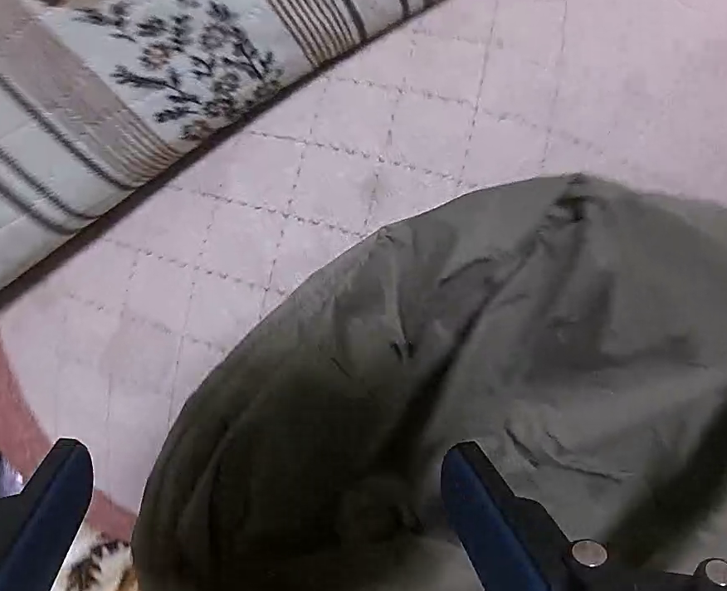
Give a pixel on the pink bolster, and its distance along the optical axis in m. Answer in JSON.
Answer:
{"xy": [524, 65], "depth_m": 0.210}

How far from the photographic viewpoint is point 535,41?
208 mm

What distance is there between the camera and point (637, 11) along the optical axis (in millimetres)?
202

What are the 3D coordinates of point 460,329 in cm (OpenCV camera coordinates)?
(3.7, 1.3, 19.2)

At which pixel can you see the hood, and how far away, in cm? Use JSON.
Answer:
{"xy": [483, 398], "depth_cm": 19.2}

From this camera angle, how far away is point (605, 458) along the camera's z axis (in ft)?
0.619

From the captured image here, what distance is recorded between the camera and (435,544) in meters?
0.197

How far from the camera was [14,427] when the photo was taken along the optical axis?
26.2cm

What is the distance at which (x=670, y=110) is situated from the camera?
0.210 metres

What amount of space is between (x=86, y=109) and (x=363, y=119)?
119 millimetres

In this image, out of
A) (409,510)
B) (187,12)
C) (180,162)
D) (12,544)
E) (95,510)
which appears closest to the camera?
(12,544)

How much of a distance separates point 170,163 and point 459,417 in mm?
168

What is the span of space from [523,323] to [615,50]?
144mm

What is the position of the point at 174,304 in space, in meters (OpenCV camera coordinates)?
(-0.090, 0.004, 0.232)

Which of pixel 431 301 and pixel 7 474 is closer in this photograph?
pixel 431 301

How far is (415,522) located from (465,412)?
5.0 cm

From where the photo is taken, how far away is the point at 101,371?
241 millimetres

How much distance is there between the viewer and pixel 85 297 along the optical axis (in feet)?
0.777

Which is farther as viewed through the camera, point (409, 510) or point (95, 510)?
point (95, 510)
